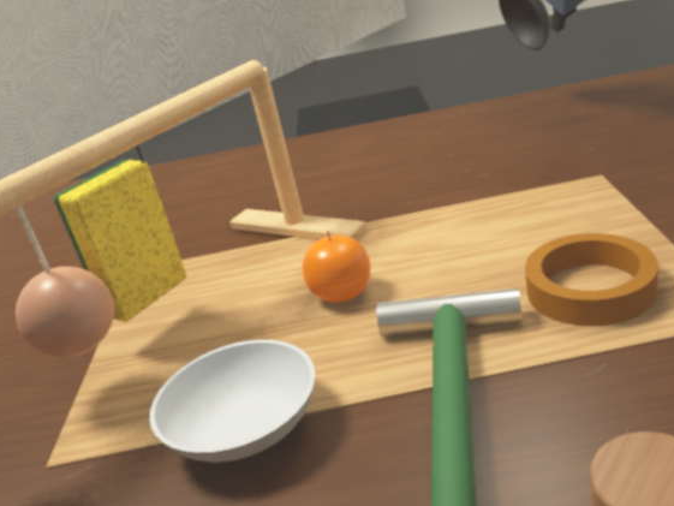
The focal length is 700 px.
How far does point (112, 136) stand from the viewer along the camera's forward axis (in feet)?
1.793

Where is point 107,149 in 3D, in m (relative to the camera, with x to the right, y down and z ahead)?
(-0.171, -0.078, 0.541)

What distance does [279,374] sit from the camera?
0.523m

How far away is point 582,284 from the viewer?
0.564 metres

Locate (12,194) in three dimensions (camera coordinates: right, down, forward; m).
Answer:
(-0.215, -0.039, 0.485)

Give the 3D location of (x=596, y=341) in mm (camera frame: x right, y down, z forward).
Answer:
(188, 64, 497)

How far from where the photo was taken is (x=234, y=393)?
0.526 metres

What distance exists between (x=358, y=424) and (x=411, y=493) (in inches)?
2.88

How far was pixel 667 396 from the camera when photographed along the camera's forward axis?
0.440m

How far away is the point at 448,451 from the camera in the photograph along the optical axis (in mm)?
403

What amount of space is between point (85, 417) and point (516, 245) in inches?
15.31

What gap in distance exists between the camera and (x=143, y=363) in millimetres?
596

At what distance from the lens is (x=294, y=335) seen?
0.585 metres

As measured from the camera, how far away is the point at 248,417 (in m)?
0.501
